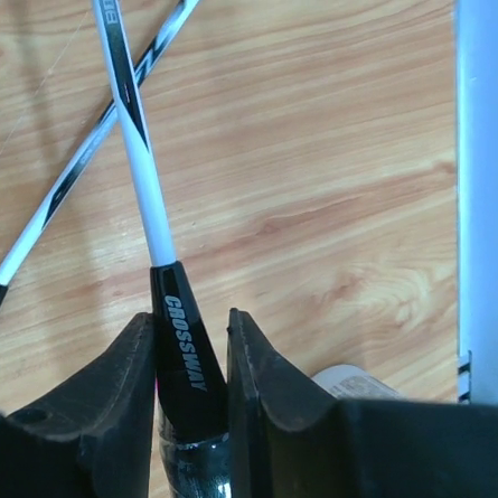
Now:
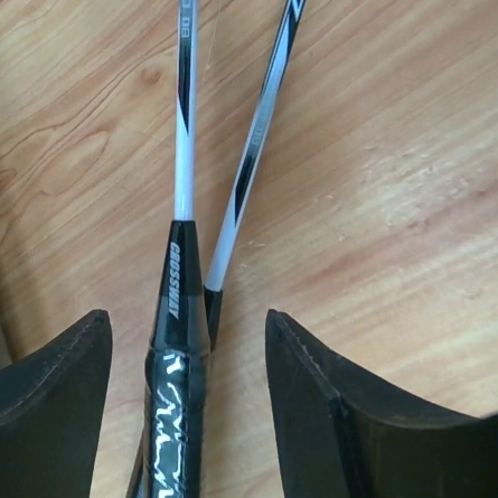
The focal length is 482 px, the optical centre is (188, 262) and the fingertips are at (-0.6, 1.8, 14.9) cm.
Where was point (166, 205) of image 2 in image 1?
out of view
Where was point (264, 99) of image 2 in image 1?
[99, 126]
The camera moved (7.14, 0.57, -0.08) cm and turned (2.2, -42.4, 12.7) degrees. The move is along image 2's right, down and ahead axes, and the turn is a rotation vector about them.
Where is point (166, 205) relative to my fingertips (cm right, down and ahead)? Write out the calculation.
Same point in image 1: out of view, so can't triangulate
Depth by eye ~ 21.5 cm
Right of the camera = (x - centre x) * depth / focal length = (166 - 188) * 21.5 / 482 = -1.0 cm
Down from the camera = (y - centre y) * depth / focal length = (205 - 262) * 21.5 / 482 = -2.5 cm
From the fingertips = (right, down, depth) - fingertips = (-1.0, -2.5, 21.5) - (-0.6, 1.8, 14.9) = (-0.4, -4.3, 6.6) cm
Would closing now pinch that exact spot? no
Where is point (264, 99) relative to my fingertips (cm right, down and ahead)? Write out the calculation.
Same point in image 1: (99, 126)
Lens distortion: small
With the camera's turn undone = (99, 126) rotated by (-2.2, 42.4, -12.7) degrees = (451, 111)
Parallax in x = 451 - 264 = 187 px
Pixels from centre = 451 - 188 = 263 px
Depth = (focal length * move right - pixels from centre * move ahead) / parallax = (482 * 7.14 - 263 * (-0.08)) / 187 = (3441.48 - (-21.04)) / 187 = 3462.52 / 187 = 18.5 cm
Right of the camera = (x - centre x) * depth / focal length = (264 - 188) * 18.5 / 482 = 2.9 cm
Down from the camera = (y - centre y) * depth / focal length = (99 - 262) * 18.5 / 482 = -6.3 cm
From the fingertips = (right, down, depth) - fingertips = (2.9, -6.3, 18.5) - (-0.6, 1.8, 14.9) = (3.5, -8.1, 3.6) cm
Would closing now pinch that exact spot? no
